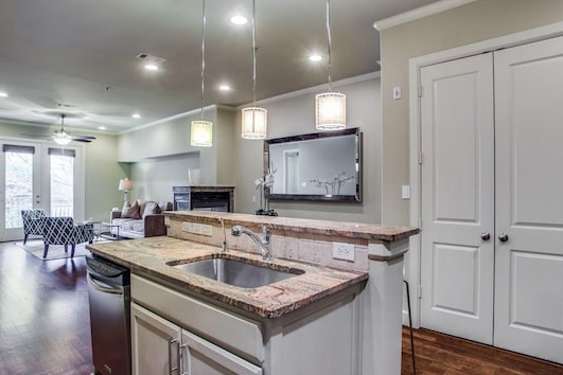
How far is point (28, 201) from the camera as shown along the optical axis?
8108mm

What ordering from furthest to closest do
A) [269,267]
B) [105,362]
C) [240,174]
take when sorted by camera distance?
[240,174]
[105,362]
[269,267]

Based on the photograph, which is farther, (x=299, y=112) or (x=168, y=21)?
(x=299, y=112)

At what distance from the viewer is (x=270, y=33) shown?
3.29m

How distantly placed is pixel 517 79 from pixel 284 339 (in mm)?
2498

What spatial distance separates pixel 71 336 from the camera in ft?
9.67

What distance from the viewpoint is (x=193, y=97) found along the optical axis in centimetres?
580

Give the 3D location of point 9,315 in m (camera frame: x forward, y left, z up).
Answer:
(3.42, 2.69, -1.26)

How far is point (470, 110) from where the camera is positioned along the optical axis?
8.58ft

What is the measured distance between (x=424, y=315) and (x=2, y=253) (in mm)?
7353

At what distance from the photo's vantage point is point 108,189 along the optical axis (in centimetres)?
940

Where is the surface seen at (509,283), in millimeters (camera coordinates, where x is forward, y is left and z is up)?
(2433, -1706, -717)

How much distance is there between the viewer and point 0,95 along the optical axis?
575cm

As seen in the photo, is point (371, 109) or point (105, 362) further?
point (371, 109)

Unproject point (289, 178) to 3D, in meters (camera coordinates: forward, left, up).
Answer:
(5.39, -0.14, 0.14)

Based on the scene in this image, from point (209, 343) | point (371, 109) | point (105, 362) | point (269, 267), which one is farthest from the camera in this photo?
point (371, 109)

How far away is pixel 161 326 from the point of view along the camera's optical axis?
157 centimetres

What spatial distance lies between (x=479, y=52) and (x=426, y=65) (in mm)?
399

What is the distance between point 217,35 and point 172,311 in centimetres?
279

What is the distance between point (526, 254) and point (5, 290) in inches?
216

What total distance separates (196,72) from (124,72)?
933 mm

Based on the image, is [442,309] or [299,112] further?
[299,112]

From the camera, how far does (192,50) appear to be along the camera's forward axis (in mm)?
3766
